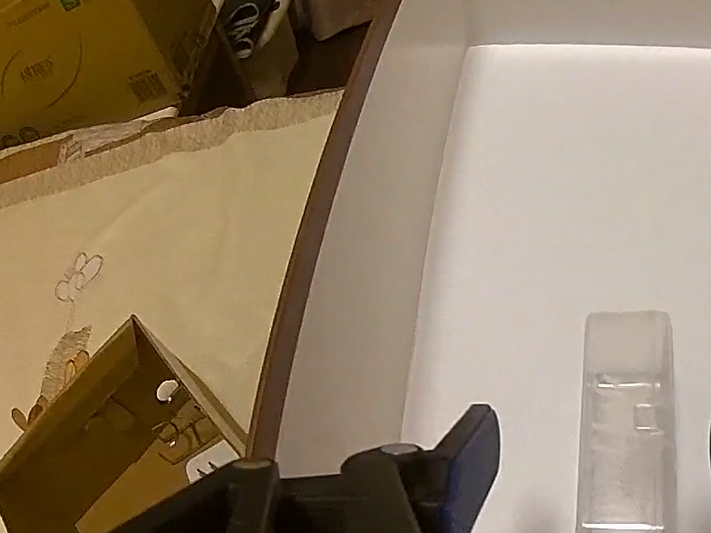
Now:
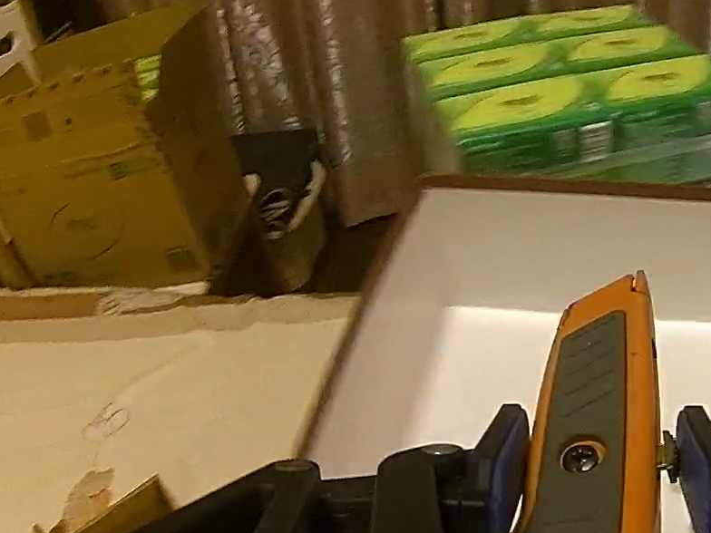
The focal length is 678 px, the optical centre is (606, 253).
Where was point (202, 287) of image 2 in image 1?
[171, 112]
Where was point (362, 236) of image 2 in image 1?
[338, 46]
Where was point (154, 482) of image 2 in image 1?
[133, 323]
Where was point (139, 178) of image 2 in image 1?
[93, 3]
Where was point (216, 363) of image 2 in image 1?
[192, 186]
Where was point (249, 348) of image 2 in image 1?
[228, 163]
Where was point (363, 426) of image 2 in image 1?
[392, 174]
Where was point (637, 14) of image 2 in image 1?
out of view
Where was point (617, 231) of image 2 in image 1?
out of view
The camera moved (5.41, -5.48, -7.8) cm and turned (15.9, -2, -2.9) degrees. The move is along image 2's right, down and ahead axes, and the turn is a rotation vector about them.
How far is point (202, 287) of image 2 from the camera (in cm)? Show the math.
Match in image 1: (171, 112)
Lens distortion: too large to triangulate
Estimated depth ~ 96.2 cm
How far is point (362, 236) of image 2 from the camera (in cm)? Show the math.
Match in image 1: (338, 46)
Lens distortion: too large to triangulate
Estimated depth ~ 173.1 cm
